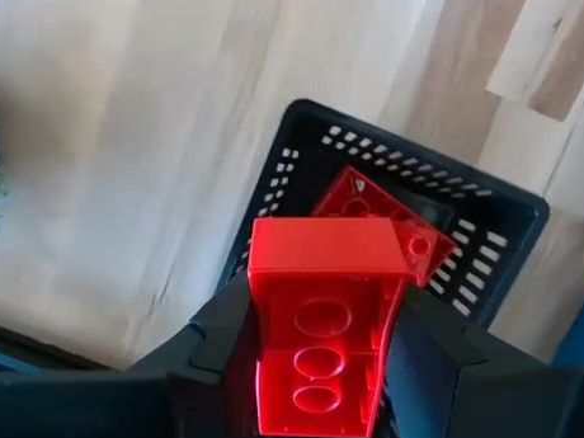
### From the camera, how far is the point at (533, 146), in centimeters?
21.4 cm

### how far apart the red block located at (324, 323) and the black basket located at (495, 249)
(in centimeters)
12.1 cm

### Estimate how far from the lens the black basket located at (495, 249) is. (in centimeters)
18.0 cm

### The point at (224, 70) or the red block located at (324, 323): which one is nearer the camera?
the red block located at (324, 323)

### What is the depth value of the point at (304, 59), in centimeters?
20.8 cm

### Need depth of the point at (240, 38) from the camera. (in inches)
8.1 in

